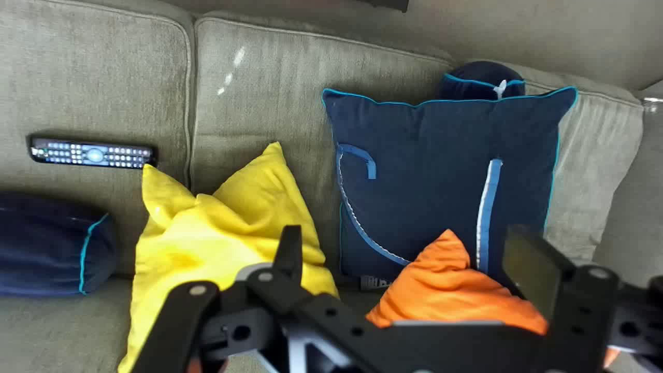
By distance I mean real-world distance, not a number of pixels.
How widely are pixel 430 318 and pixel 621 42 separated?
3.743 feet

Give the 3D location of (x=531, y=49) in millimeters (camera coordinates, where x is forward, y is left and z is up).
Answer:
(1152, -595, 424)

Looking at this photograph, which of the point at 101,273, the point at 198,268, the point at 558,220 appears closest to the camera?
the point at 198,268

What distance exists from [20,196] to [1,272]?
0.146m

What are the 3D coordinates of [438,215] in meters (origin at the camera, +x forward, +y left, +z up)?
(0.655, -0.180, -0.046)

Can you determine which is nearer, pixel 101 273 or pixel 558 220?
pixel 101 273

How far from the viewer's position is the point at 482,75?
728 millimetres

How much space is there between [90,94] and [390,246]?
625 millimetres

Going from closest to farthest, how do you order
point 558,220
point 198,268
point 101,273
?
point 198,268 < point 101,273 < point 558,220

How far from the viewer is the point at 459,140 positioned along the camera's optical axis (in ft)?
2.024

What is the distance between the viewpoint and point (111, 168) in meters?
0.743

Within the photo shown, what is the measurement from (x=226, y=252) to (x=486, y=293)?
1.396 ft

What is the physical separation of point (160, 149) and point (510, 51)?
101.5cm

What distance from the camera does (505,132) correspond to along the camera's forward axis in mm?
586

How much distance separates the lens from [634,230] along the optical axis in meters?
1.039

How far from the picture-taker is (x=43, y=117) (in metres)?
0.691

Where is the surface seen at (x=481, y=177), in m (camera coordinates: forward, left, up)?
(0.600, -0.232, 0.018)

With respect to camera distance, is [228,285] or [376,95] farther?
[376,95]

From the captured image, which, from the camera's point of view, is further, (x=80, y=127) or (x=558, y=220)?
(x=558, y=220)

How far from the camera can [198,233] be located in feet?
1.998

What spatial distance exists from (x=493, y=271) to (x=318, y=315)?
2.031ft

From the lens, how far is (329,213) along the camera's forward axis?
87.3cm

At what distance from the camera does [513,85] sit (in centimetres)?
69.6
